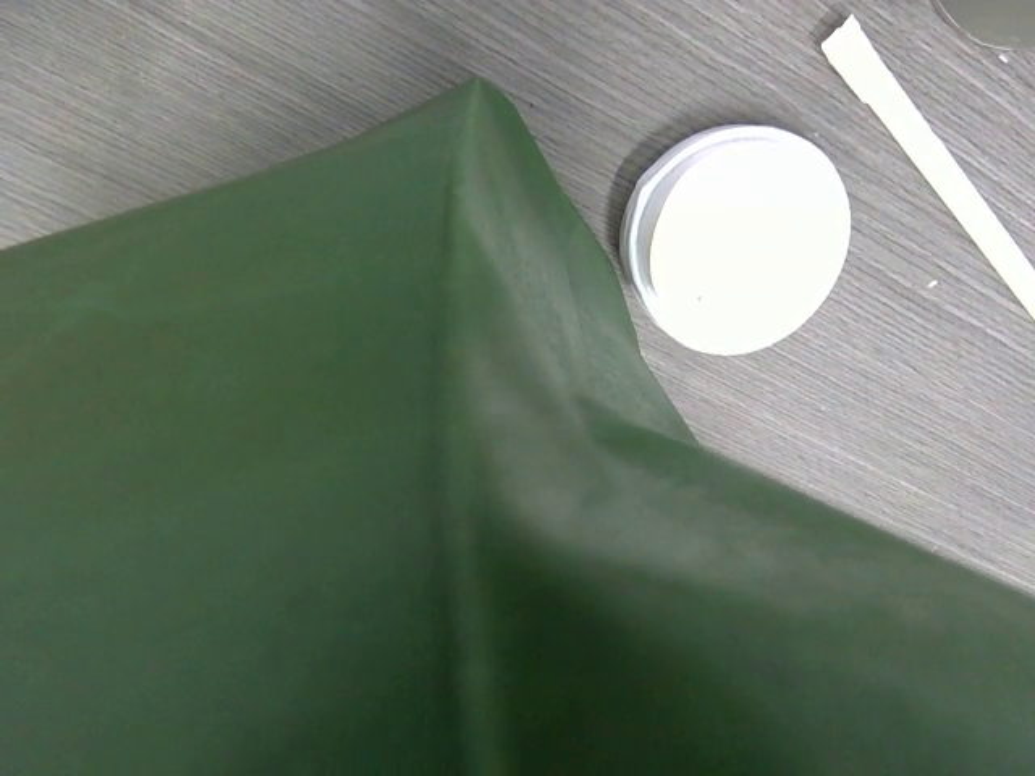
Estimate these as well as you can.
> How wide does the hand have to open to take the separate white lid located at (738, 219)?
8.6 centimetres
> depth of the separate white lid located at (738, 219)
24.0 centimetres
